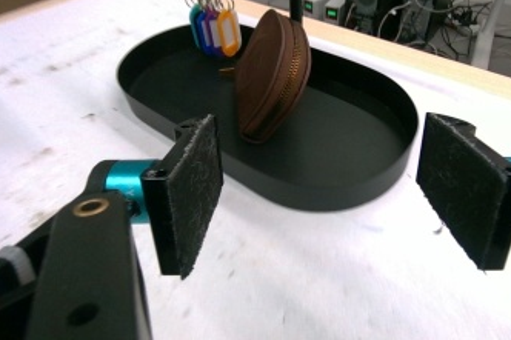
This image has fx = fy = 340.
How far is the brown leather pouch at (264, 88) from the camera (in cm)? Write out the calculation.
True size ≈ 9.9 cm
Opposite edges: (241, 134), (298, 21)
Size in the image = √((298 − 241)² + (134 − 21)²) = 127 px
Distance from the camera = focal length × true size ÷ size in the image = 340 × 9.9 ÷ 127 = 26.5 cm
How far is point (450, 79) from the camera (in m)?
0.35
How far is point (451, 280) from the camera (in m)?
0.20
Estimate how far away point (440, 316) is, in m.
0.18
